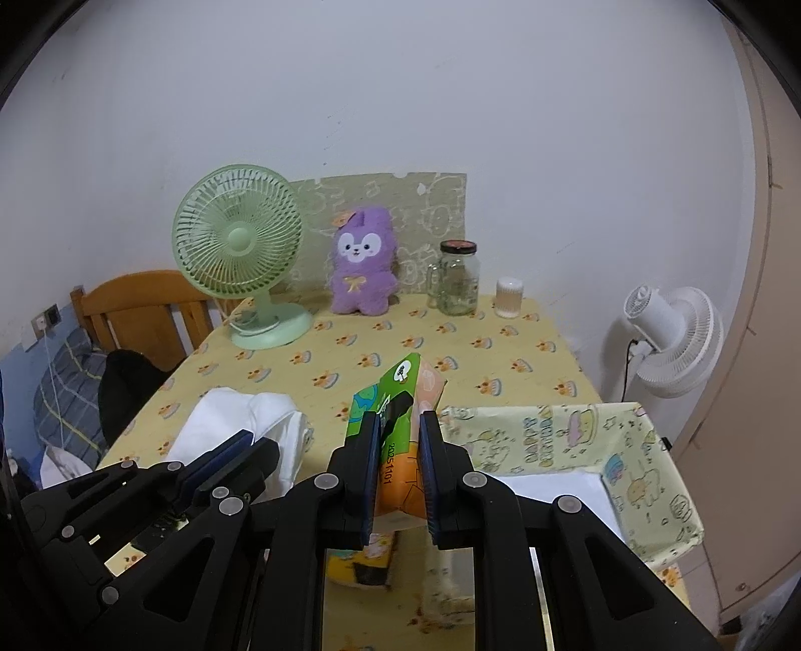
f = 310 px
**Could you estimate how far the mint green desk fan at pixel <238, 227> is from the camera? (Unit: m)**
0.378 metres

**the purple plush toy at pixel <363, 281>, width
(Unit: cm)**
11.7 centimetres

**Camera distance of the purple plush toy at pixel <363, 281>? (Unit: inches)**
23.1 inches

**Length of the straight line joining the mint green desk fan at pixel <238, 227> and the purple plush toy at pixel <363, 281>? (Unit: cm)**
26.8 centimetres

